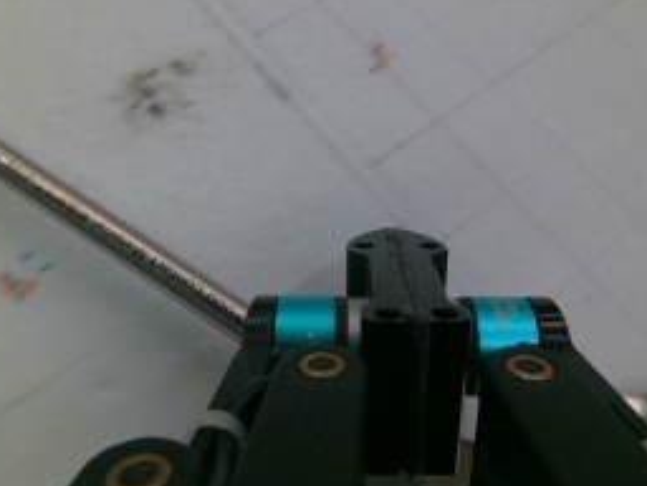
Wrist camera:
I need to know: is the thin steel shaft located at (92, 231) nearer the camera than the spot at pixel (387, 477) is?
no
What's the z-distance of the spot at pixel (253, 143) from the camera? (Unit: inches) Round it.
5 in
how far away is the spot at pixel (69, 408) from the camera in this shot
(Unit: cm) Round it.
11 cm
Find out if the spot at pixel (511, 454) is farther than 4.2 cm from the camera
yes
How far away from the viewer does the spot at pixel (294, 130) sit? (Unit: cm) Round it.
13 cm
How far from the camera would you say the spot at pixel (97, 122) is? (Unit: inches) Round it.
5 in
